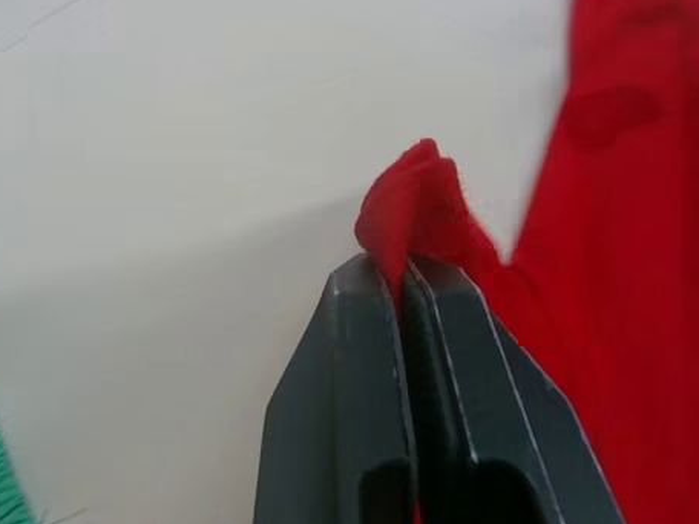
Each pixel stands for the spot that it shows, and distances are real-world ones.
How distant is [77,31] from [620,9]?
242 mm

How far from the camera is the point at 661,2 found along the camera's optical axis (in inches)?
10.72

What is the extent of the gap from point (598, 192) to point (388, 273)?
0.419 feet

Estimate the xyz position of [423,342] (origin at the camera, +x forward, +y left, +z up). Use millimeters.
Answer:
(69, -8, -9)

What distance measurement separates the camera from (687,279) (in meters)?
0.160

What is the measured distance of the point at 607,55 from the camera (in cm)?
24.0

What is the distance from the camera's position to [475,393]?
63 millimetres

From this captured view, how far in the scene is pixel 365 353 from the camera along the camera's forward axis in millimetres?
66

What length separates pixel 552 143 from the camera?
0.683 feet

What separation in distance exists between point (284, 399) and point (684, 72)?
229 millimetres

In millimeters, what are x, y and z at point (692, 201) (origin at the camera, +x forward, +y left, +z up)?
(182, -101, 18)

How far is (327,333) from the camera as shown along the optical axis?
70mm

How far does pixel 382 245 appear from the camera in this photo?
86mm

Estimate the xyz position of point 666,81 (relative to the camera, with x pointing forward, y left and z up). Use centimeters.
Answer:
(22.6, -11.8, 6.7)

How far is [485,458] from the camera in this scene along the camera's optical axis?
5.7 centimetres
